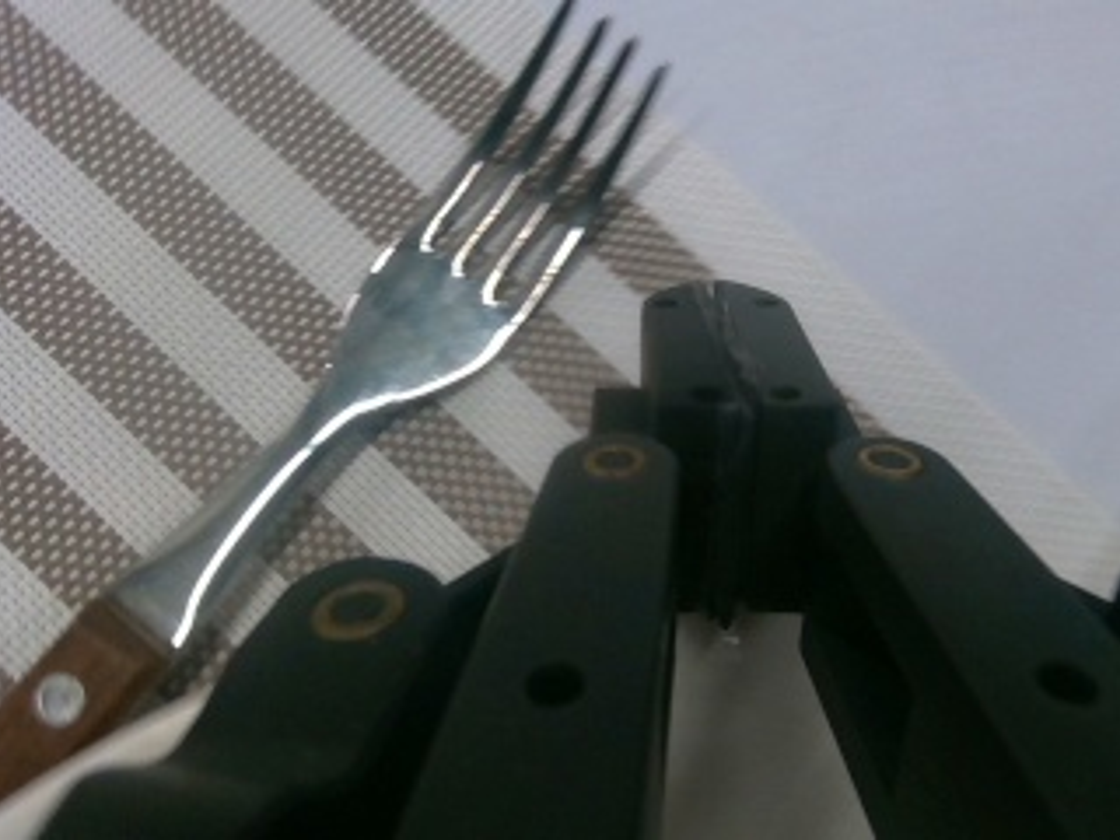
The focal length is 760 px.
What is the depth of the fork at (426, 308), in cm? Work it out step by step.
Actual size ≈ 13.7 cm
Edge pixels: (62, 758), (629, 60)
Apparent size = √((629 − 62)² + (758 − 60)²) = 899 px
Distance = focal length × actual size / apparent size = 760 × 13.7 / 899 = 11.6 cm
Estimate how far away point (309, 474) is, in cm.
11.6
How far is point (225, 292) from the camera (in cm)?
12.0
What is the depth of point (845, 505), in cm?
7.5
